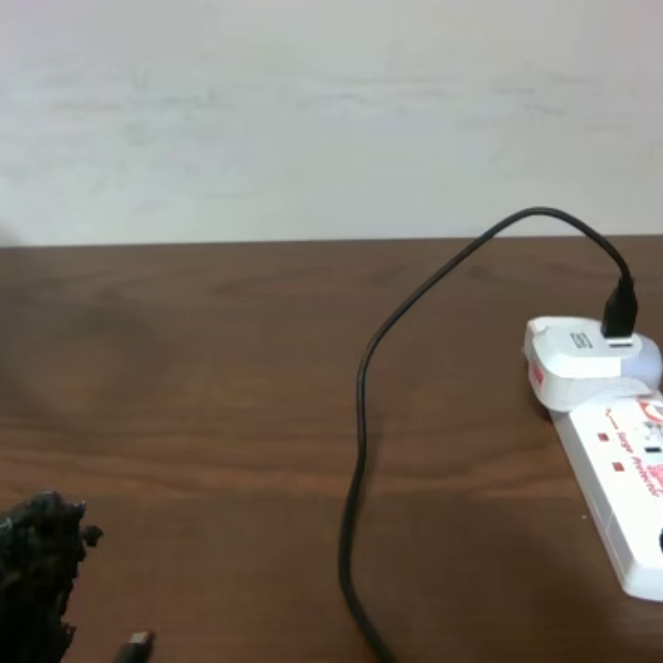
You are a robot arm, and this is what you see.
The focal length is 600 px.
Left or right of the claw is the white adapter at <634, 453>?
Right.

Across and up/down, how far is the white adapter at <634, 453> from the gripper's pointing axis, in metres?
Right: 0.136 metres, down: 0.110 metres.

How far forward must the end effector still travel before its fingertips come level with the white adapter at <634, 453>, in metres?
Approx. 0.175 metres.

